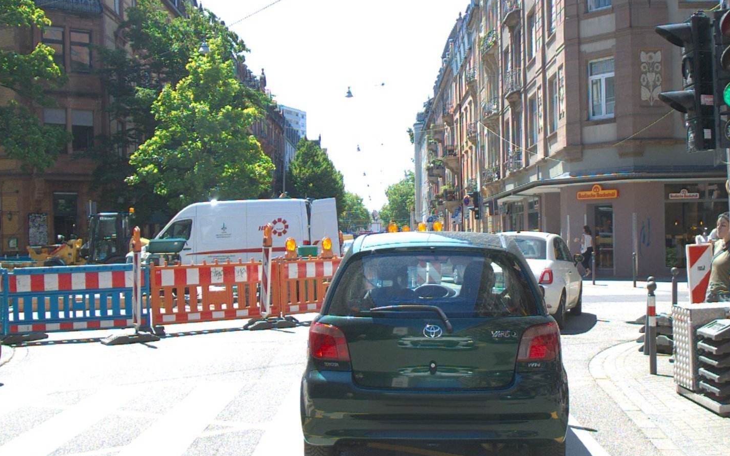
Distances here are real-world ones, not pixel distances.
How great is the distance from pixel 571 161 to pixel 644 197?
2.93 m

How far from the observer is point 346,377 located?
461 cm

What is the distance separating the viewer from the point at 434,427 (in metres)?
4.45

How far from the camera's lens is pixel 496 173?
1784 inches

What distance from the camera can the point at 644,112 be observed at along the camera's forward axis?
26.9 metres

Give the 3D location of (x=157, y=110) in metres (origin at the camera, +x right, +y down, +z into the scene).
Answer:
(-8.61, -4.67, 34.55)

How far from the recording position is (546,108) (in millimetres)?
32454

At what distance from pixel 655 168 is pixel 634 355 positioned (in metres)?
18.5

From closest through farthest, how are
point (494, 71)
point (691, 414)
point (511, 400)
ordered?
point (511, 400)
point (691, 414)
point (494, 71)

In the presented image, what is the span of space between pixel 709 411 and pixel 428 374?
3.48 meters

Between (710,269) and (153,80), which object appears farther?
(153,80)

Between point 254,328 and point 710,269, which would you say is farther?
point 254,328

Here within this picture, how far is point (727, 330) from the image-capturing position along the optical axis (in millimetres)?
6860

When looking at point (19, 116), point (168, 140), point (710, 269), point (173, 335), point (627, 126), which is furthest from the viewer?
point (19, 116)

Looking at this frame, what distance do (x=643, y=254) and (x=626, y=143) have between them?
355 cm

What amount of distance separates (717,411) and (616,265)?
2134 centimetres

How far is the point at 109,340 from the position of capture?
12.7 m

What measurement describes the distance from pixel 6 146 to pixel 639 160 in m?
23.9

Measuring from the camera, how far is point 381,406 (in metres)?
4.48

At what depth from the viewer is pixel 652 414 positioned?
22.5 feet

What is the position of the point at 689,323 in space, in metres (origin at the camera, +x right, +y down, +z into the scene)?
(2.94, 0.83, 7.34)

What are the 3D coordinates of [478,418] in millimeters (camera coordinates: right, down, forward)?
(621, 995, 4467)
